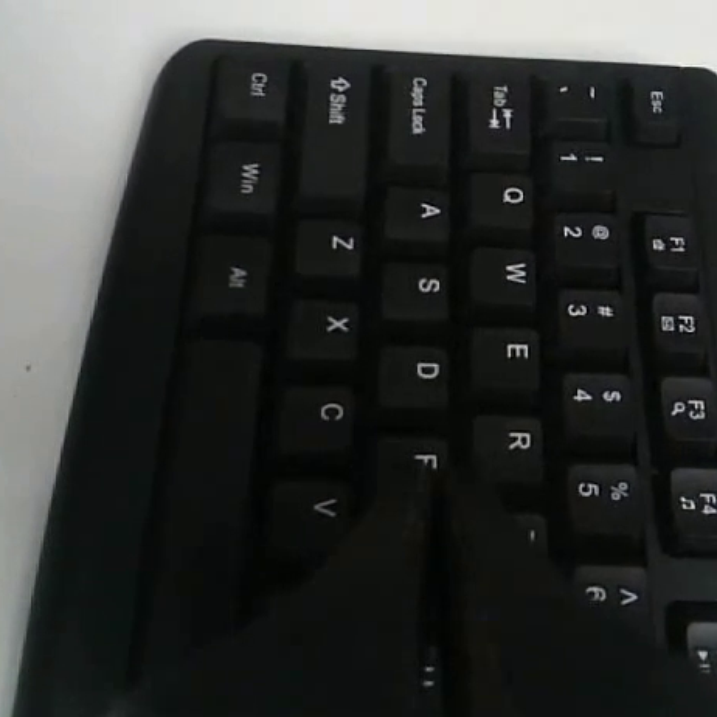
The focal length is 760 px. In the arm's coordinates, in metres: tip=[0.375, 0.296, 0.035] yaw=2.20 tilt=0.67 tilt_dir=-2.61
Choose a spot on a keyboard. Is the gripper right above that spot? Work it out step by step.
Keyboard: at (334, 202)
Where the gripper would land: (419, 561)
Gap right in the image ≈ -0.020 m
Gap up in the image ≈ 0.076 m
Image right, in the arm's axes = (cos(yaw), sin(yaw)) = (cos(2.20), sin(2.20)) = (-0.589, 0.808)
Image up, in the arm's axes = (-sin(yaw), cos(yaw)) = (-0.808, -0.589)
Move = gap right · image right + gap up · image up = -0.020 · (-0.589, 0.808) + 0.076 · (-0.808, -0.589) = (-0.050, -0.061) m
New position = tip + move = (0.375, 0.296) + (-0.050, -0.061) = (0.325, 0.235) m
Distance to move = √((-0.050)² + (-0.061)²) = 0.079 m
Lined up (within 0.02 m)? 0.079 ≥ 0.02, so no
